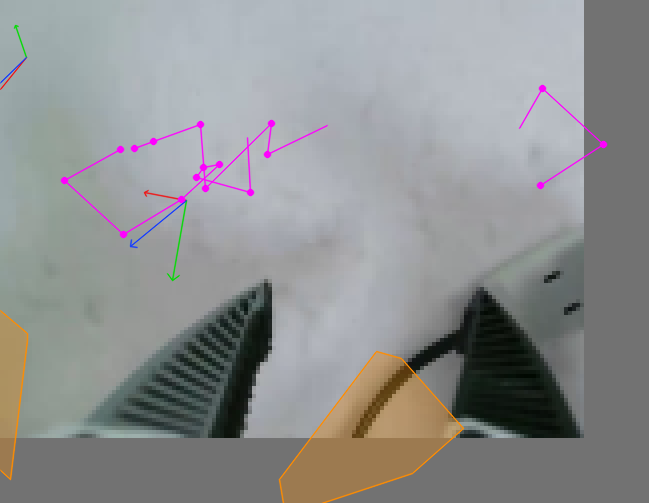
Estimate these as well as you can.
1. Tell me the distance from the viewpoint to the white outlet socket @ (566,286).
Roughly 0.149m.
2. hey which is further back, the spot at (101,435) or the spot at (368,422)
The spot at (368,422) is deeper.
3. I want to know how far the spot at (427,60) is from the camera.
It's roughly 0.185m from the lens.
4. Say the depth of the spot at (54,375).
I'd say 0.174m.
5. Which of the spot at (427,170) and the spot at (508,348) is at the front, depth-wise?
Closer: the spot at (508,348)
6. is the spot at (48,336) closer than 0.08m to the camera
No.
